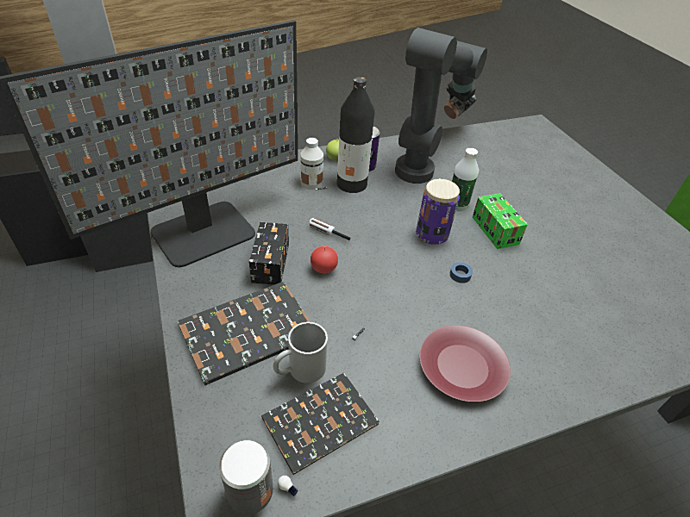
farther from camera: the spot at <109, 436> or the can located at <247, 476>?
the spot at <109, 436>
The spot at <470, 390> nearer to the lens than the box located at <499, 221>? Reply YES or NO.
YES
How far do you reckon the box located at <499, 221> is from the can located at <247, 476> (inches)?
33.2 inches
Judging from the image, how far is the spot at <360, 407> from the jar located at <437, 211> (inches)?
20.0 inches
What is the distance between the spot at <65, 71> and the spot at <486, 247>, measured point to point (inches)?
38.6 inches
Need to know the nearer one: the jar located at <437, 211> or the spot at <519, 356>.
the spot at <519, 356>
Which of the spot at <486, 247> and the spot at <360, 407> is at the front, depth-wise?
the spot at <360, 407>
